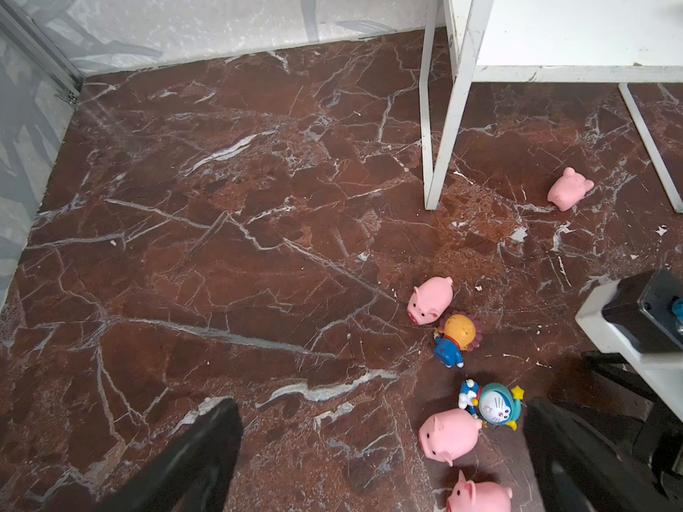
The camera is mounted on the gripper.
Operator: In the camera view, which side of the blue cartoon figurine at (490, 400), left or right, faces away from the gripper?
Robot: Right.
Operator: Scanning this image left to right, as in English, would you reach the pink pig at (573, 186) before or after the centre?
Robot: After.
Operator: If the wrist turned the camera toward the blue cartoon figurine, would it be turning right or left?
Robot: Right.
